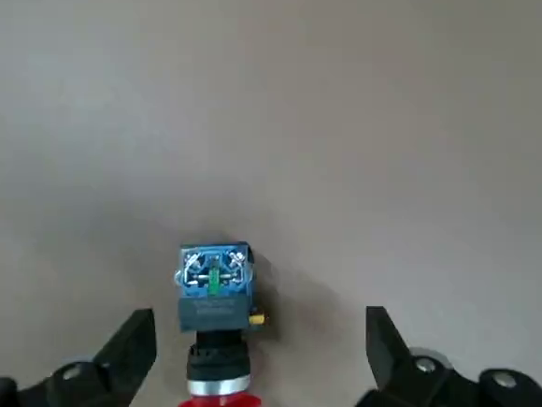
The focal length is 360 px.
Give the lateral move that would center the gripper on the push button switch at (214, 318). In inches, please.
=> Approximately 0.8 inches to the left.
